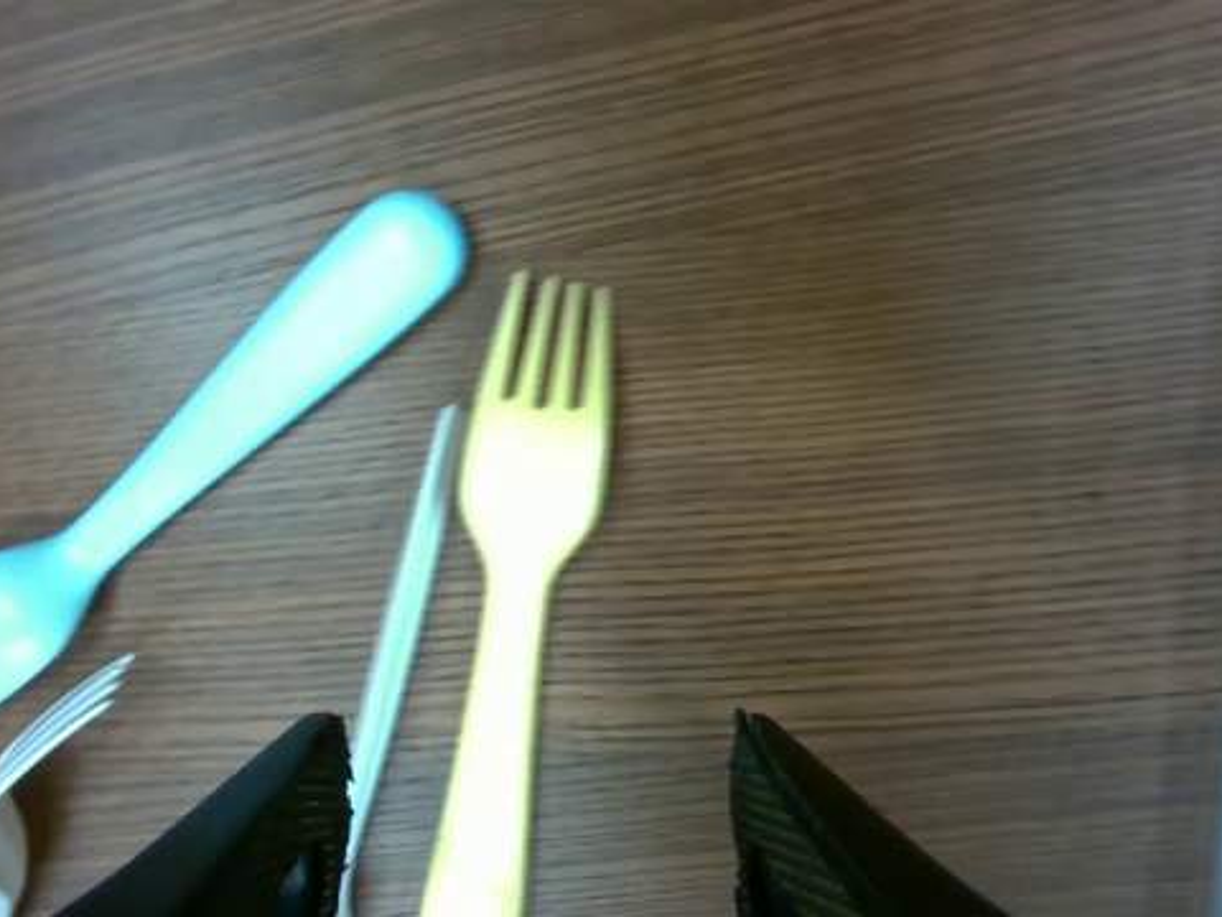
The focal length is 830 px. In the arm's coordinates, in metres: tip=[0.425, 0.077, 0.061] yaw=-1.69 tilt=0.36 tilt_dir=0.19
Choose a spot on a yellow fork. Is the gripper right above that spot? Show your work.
Yellow fork: at (538, 424)
Spot straight below the gripper: (580, 590)
Error right in the picture ≈ -0.007 m
Error up in the picture ≈ 0.033 m
Picture right, in the arm's axes = (cos(yaw), sin(yaw)) = (cos(-1.69), sin(-1.69)) = (-0.119, -0.993)
Picture up, in the arm's axes = (-sin(yaw), cos(yaw)) = (0.993, -0.119)
Move = error right × picture right + error up × picture up = -0.007 × (-0.119, -0.993) + 0.033 × (0.993, -0.119) = (0.034, 0.003) m
Target = tip + move = (0.425, 0.077) + (0.034, 0.003) = (0.459, 0.080) m
Length of the move = √(0.034² + 0.003²) = 0.034 m
Lined up (within 0.02 m)? 0.034 ≥ 0.02, so no
